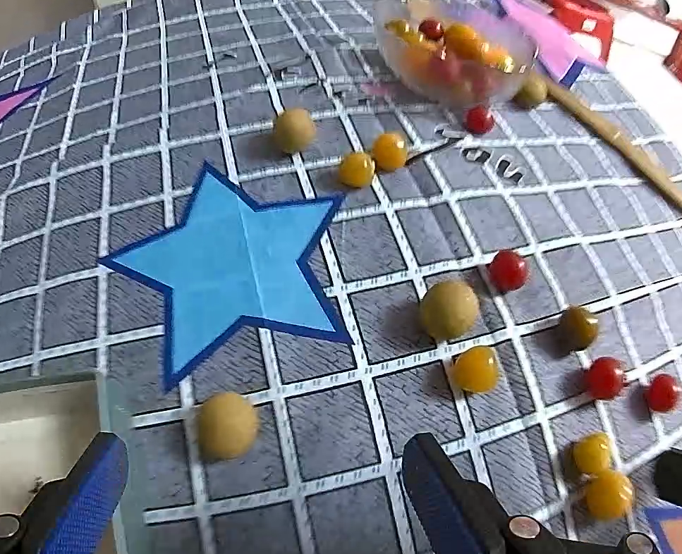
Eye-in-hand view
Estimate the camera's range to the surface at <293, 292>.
~205 mm
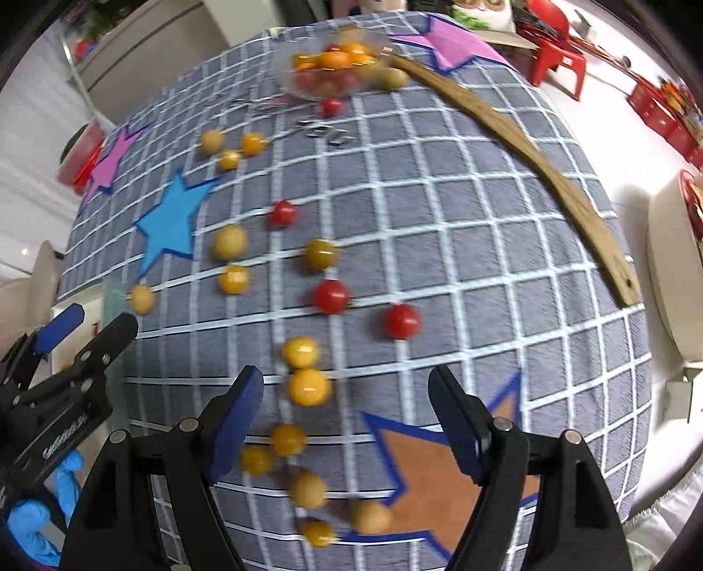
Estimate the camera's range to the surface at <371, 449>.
~149 mm
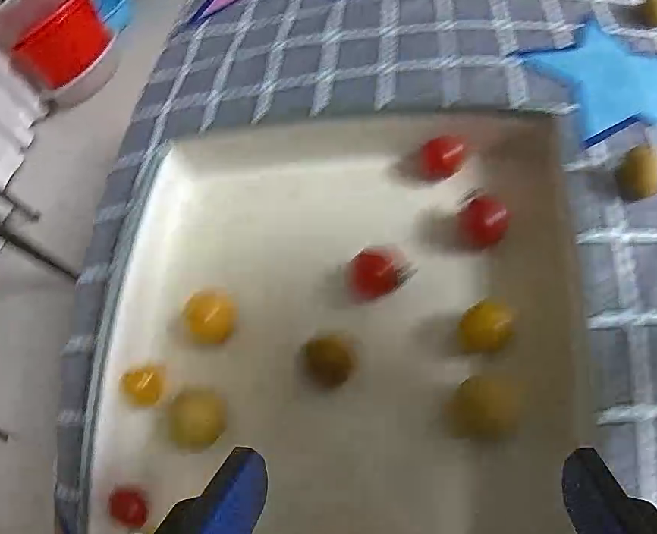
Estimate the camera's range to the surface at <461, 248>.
~207 mm
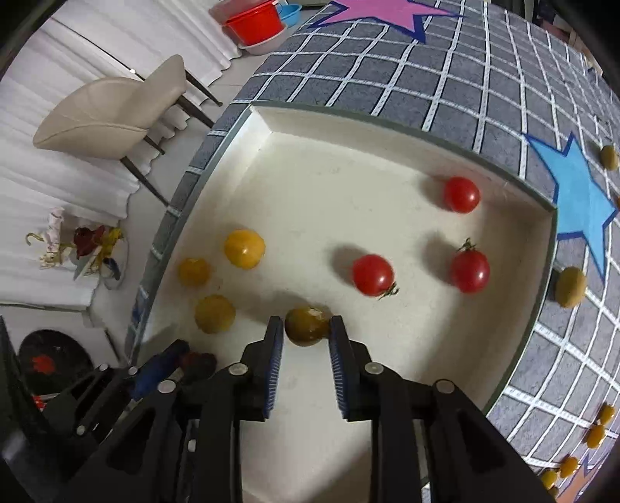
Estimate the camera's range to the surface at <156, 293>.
~157 mm
